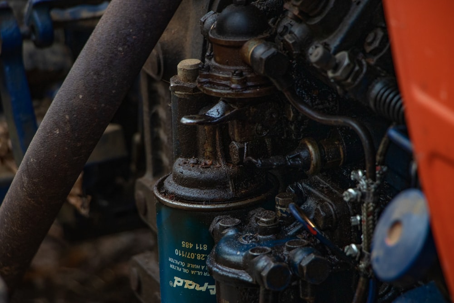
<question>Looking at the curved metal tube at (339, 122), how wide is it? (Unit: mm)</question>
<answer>8</answer>
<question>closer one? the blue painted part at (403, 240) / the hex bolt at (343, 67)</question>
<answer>blue painted part</answer>
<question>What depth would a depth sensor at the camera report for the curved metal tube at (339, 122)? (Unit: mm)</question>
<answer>715</answer>
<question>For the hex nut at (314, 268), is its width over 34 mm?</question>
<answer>nope</answer>
